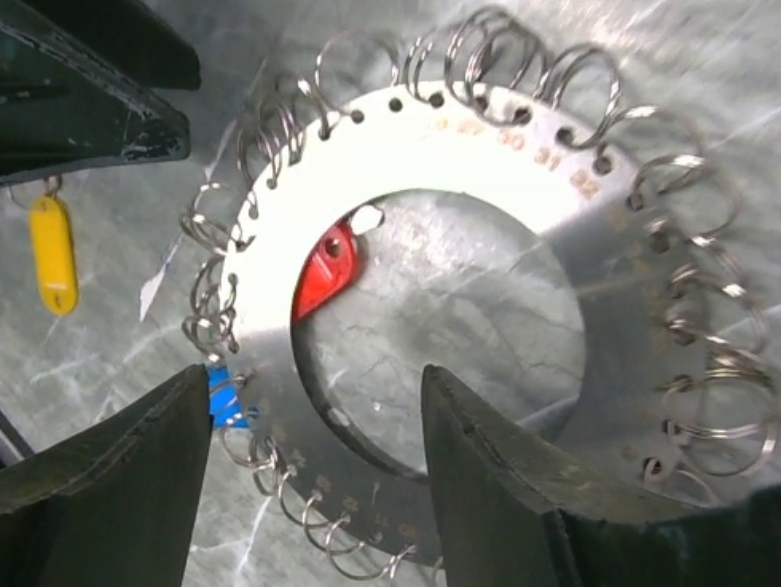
### Work out how far the gripper fingertips are from the yellow key. Use a full sentence.
From the end effector fingertips to the yellow key it is 159 millimetres.

